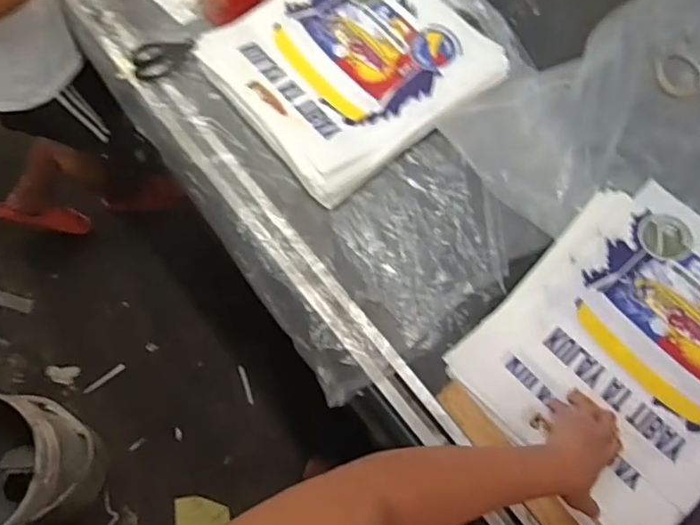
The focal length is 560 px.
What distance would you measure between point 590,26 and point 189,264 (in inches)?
48.14

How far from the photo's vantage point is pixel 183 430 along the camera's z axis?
1.54m

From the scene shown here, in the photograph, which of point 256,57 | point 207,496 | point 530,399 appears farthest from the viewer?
point 207,496

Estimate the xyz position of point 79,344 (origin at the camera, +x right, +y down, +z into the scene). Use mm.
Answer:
(-791, 246, 1666)

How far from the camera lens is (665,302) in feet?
2.50

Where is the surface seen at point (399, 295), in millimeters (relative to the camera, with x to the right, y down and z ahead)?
(73, 50, 816)

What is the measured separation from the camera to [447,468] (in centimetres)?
50.1

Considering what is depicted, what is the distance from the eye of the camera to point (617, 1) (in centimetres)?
100.1

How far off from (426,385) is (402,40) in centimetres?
57.8

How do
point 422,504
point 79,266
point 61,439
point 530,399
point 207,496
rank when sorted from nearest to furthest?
point 422,504
point 530,399
point 61,439
point 207,496
point 79,266

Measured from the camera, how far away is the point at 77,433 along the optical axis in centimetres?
134.1

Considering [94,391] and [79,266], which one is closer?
[94,391]

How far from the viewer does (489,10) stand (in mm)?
959

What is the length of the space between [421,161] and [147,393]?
3.603 feet

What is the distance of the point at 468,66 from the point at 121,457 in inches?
51.06

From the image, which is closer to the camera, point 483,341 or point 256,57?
point 483,341

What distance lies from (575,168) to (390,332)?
14.78 inches

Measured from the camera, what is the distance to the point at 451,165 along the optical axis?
0.89m

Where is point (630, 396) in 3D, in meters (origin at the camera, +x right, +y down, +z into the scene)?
(0.370, 0.178, 0.719)

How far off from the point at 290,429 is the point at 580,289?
3.202 feet

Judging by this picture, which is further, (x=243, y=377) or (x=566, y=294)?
(x=243, y=377)

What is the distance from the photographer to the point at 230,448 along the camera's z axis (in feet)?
4.98

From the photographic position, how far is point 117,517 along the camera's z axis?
1432 mm
